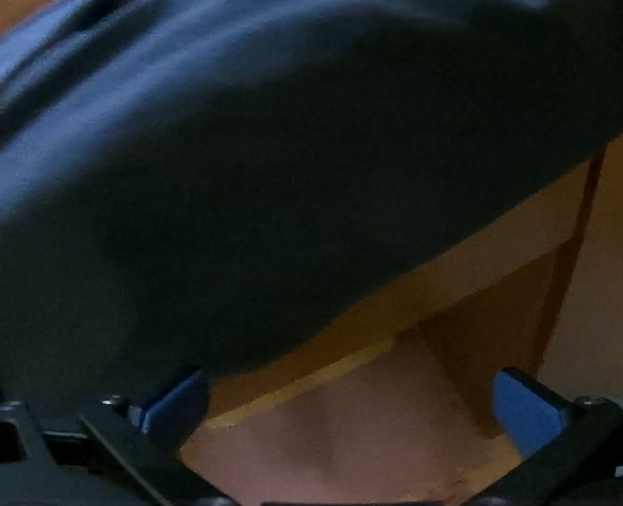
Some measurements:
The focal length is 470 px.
farther object (the point at (160, 437) | the point at (591, 448)) ... point at (160, 437)
nearest pick (the point at (86, 439), the point at (144, 497)) ... point at (144, 497)
foreground pick, the point at (500, 394) vs the point at (147, 439) ... point at (147, 439)
the point at (111, 412) camera range (meters) ... 0.091
